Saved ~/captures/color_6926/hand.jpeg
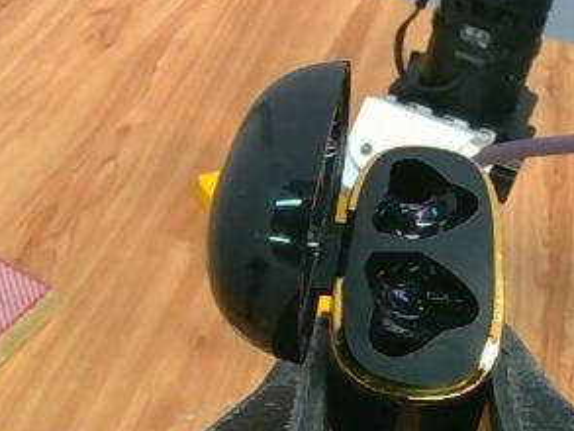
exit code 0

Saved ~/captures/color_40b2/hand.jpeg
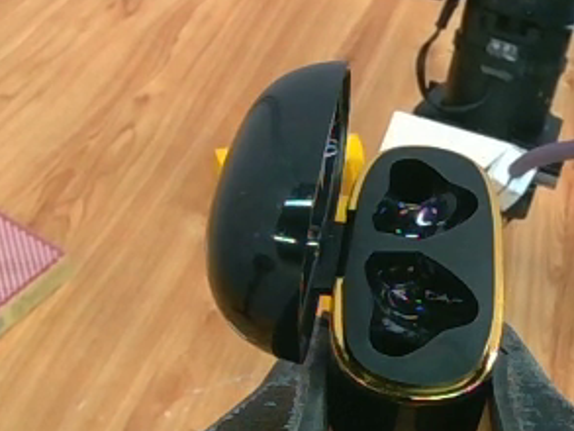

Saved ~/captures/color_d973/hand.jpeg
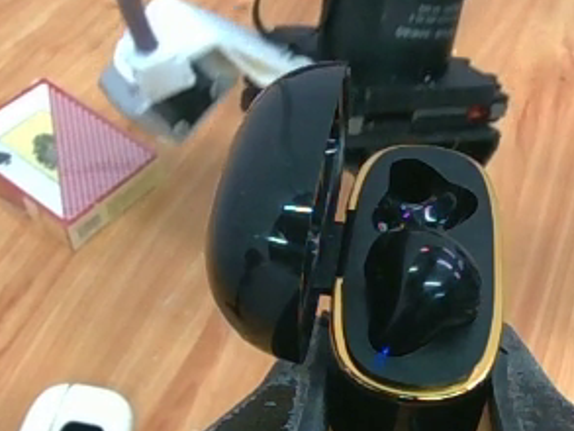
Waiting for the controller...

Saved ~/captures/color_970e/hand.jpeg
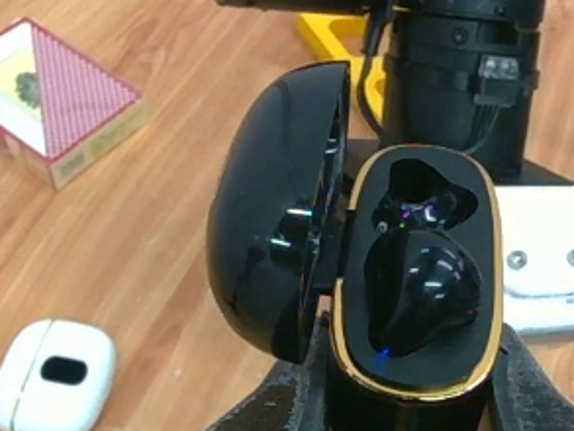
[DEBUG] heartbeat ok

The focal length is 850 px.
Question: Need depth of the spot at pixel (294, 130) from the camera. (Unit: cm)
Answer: 11.2

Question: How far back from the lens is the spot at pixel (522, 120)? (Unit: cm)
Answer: 30.7

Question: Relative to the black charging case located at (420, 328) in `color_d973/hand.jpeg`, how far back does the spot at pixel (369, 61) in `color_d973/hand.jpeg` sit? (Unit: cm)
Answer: 23.1

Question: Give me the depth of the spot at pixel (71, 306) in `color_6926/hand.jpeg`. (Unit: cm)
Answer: 48.7

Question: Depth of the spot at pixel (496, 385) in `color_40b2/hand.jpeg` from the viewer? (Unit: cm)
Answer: 11.0

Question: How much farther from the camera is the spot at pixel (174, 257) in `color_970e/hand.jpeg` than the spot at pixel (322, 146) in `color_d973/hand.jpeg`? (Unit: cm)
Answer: 32.5

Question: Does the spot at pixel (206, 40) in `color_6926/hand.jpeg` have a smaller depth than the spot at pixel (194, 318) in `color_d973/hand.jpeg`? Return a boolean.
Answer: false

